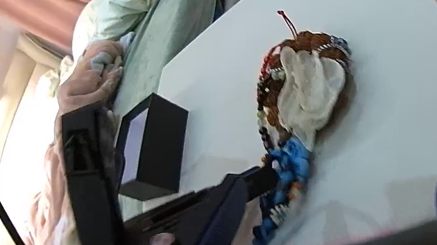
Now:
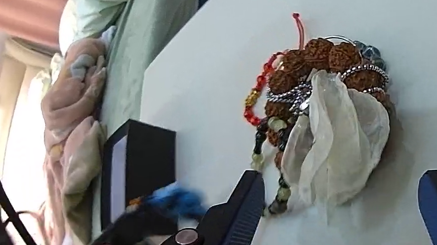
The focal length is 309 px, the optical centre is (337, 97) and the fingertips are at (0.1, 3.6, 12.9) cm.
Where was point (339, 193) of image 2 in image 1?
[311, 124]
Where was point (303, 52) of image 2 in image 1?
[294, 40]
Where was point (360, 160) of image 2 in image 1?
[324, 99]
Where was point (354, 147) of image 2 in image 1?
[320, 91]
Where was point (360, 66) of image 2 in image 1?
[329, 45]
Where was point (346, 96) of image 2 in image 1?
[319, 62]
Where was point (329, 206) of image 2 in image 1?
[304, 136]
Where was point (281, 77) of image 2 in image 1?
[277, 58]
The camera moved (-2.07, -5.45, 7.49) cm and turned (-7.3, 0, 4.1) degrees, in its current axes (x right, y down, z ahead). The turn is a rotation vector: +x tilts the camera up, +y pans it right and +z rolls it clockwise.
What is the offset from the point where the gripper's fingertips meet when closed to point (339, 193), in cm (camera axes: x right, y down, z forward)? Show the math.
Match in image 1: (311, 124)
Lens distortion: small
Corrected for the turn = (311, 124) rotated by (7.3, 0, -4.1) degrees = (312, 86)
Parallax in y = 86 − 193 = -107 px
Pixels from centre = 86 − 97 = -11 px
Depth = (focal length × move down − pixels from centre × move ahead) ÷ parallax = (309 × (-5.45) − (-11) × 7.49) ÷ (-107) = (-1684.05 − (-82.39)) ÷ (-107) = -1601.66 ÷ (-107) = 15.0 cm
Right of the camera = (x − centre x) × depth ÷ focal length = (339 − 337) × 15.0 ÷ 309 = 0.1 cm
Down from the camera = (y − centre y) × depth ÷ focal length = (193 − 97) × 15.0 ÷ 309 = 4.7 cm
From the fingertips = (right, down, depth) − fingertips = (0.1, 4.7, 15.0) − (0.1, 3.6, 12.9) = (0.0, 1.1, 2.1) cm
Would closing now pinch that exact spot? no
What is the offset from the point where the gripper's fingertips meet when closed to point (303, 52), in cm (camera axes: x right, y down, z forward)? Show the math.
Match in image 1: (294, 40)
Lens distortion: small
Corrected for the turn = (294, 40) rotated by (7.3, 0, -4.1) degrees = (287, 1)
Parallax in y = 1 − 52 = -51 px
Pixels from centre = 1 − 97 = -96 px
Depth = (focal length × move down − pixels from centre × move ahead) ÷ parallax = (309 × (-5.45) − (-96) × 7.49) ÷ (-51) = (-1684.05 − (-719.04)) ÷ (-51) = -965.01 ÷ (-51) = 18.9 cm
Right of the camera = (x − centre x) × depth ÷ focal length = (303 − 337) × 18.9 ÷ 309 = -2.1 cm
Down from the camera = (y − centre y) × depth ÷ focal length = (52 − 97) × 18.9 ÷ 309 = -2.8 cm
From the fingertips = (right, down, depth) − fingertips = (-2.1, -2.8, 18.9) − (0.1, 3.6, 12.9) = (-2.2, -6.4, 6.0) cm
Would closing now pinch that exact spot? no
